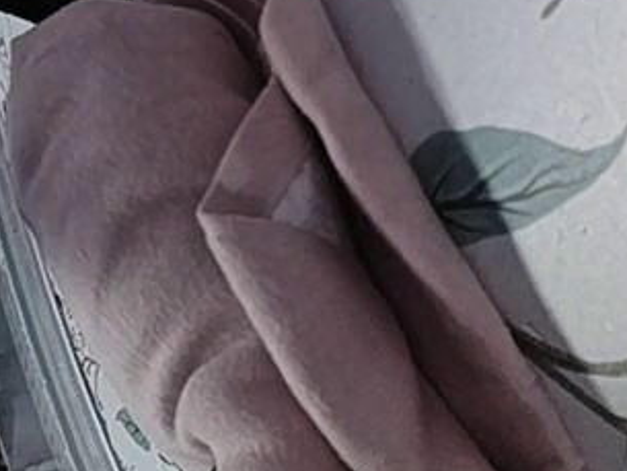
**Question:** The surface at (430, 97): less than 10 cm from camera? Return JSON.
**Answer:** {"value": true}

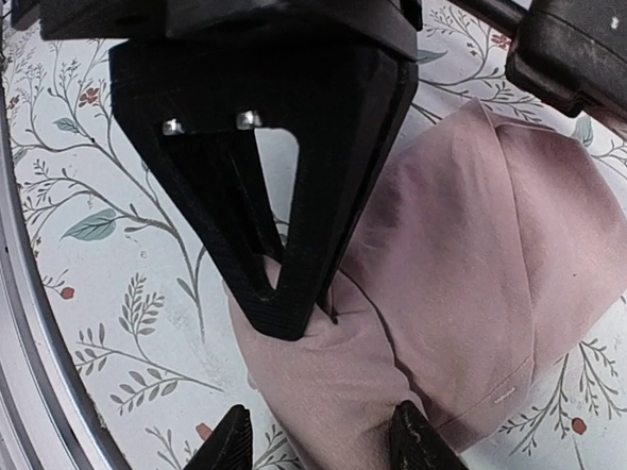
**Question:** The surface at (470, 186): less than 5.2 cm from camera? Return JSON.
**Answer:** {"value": false}

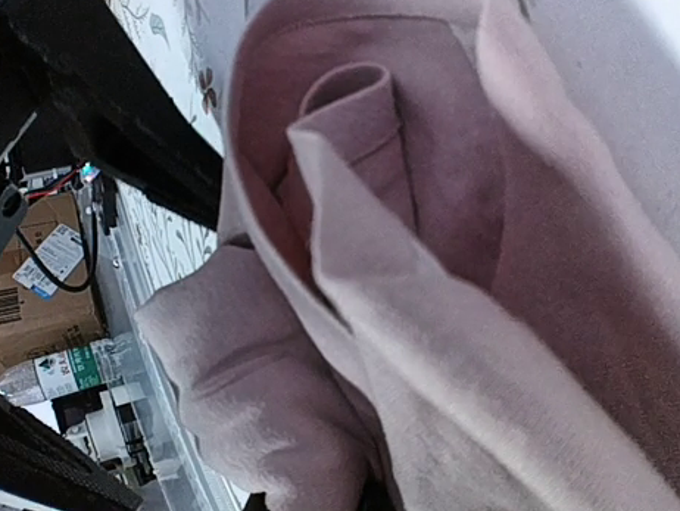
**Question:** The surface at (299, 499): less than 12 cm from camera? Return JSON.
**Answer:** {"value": true}

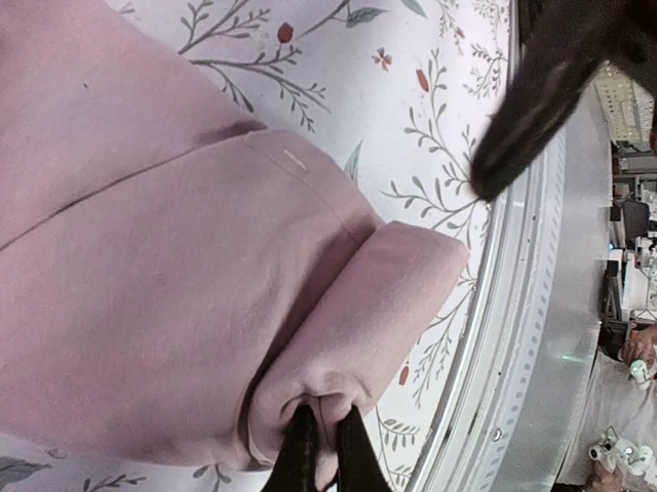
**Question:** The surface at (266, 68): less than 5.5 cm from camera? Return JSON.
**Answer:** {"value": false}

